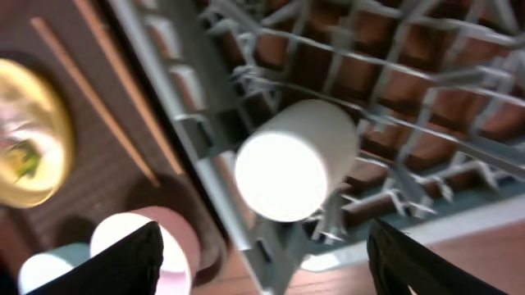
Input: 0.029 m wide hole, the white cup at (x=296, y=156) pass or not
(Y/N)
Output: N
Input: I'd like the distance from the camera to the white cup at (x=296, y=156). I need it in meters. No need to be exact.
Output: 0.14 m
